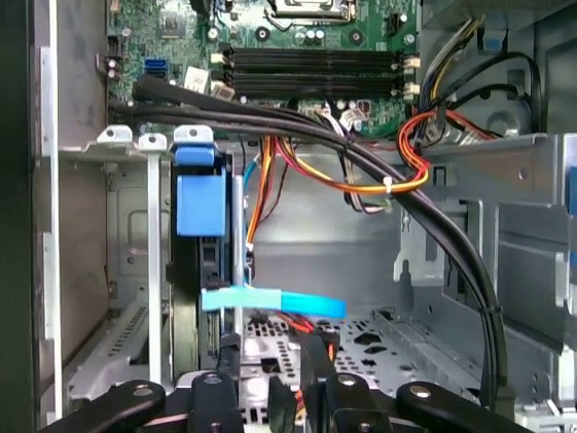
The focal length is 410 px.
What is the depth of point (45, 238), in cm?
16.7
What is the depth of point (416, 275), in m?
0.29
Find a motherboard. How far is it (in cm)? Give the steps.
Location: (255, 21)
Edge pixels: (108, 33), (414, 38)
Span in pixels = √((414 - 108)² + (38 - 33)²) = 306 px
Physical span ≈ 24.3 cm
Depth = focal length · physical span / span in pixels = 410 · 24.3 / 306 = 32.6 cm
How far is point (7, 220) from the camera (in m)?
0.16
